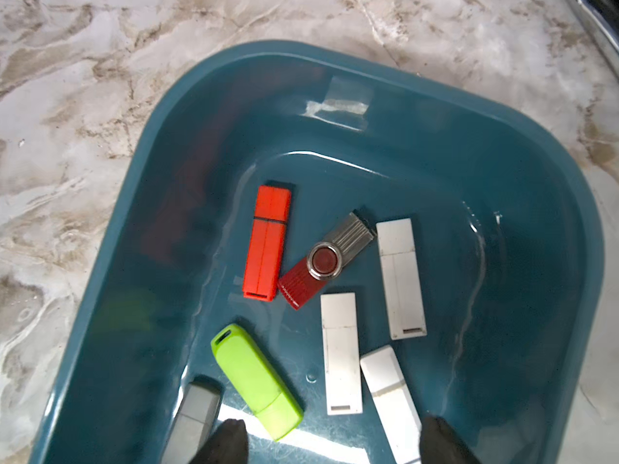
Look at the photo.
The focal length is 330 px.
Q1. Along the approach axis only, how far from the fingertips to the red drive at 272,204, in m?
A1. 0.098 m

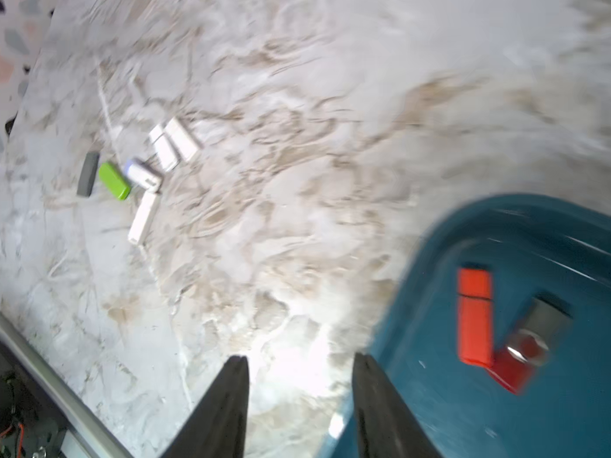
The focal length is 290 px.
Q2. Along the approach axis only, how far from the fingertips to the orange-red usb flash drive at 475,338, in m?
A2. 0.068 m

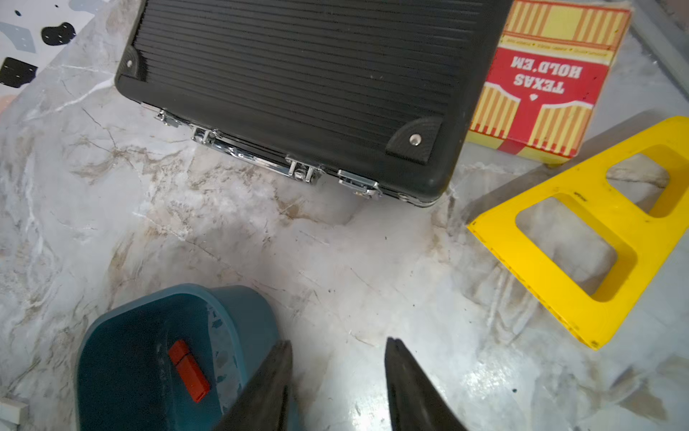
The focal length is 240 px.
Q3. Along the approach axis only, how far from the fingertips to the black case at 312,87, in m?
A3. 0.112 m

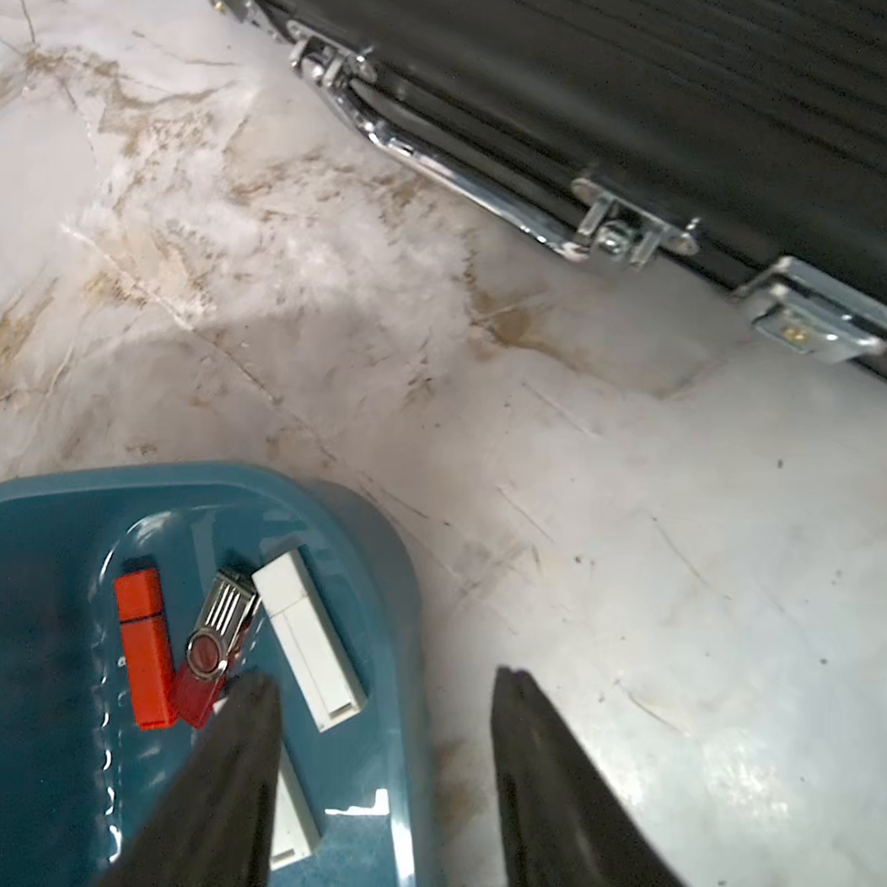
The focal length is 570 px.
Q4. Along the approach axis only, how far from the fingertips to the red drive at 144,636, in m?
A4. 0.092 m

